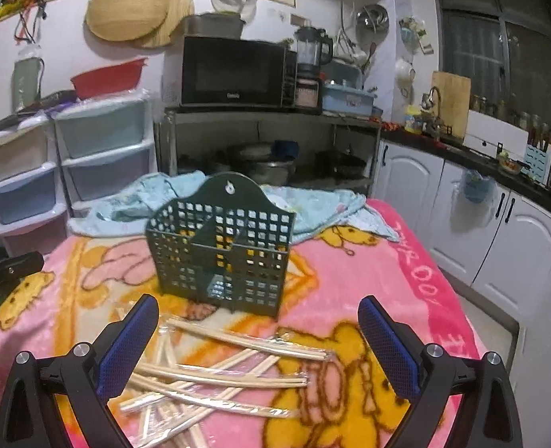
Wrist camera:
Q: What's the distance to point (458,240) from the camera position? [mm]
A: Approximately 1046mm.
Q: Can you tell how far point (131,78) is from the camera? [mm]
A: The depth is 595mm.
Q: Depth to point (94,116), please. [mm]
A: 540mm from the camera.
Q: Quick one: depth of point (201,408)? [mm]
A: It's about 172mm away.
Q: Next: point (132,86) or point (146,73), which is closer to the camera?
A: Should be point (132,86).
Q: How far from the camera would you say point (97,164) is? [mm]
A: It's roughly 603mm from the lens.
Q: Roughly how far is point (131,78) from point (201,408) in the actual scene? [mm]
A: Close to 875mm.
